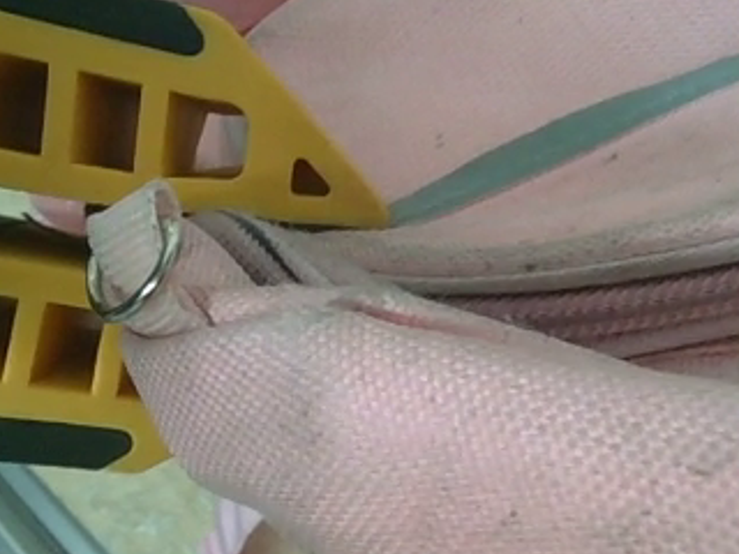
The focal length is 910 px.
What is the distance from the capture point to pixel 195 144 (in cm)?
12.4

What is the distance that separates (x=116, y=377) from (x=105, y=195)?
0.076 feet

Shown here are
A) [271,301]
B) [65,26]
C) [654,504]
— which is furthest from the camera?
[65,26]

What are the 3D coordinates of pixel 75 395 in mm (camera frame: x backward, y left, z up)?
(-114, 37, -15)

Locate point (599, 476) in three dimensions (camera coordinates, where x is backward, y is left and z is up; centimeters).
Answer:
(-6.4, -1.7, -1.4)

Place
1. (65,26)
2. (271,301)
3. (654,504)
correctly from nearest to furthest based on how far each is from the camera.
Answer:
(654,504) → (271,301) → (65,26)

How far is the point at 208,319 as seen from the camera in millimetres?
85

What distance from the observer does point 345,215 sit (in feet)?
0.415

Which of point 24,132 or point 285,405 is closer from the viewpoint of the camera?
point 285,405

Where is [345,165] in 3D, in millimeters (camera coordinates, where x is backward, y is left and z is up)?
(-124, 3, 15)

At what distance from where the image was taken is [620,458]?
65 millimetres

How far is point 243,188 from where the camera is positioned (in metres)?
0.120

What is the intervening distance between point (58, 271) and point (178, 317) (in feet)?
0.114

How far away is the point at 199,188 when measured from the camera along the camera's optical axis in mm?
119

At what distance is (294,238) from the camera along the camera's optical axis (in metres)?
0.115

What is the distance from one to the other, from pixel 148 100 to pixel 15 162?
0.058 ft

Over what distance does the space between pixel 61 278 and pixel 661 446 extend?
7.7cm

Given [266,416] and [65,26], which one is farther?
[65,26]

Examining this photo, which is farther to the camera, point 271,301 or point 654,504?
point 271,301

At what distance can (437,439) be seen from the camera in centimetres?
7.0

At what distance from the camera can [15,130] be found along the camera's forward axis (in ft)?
0.379

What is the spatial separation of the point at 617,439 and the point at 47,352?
3.03 inches

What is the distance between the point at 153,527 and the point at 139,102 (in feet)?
0.765
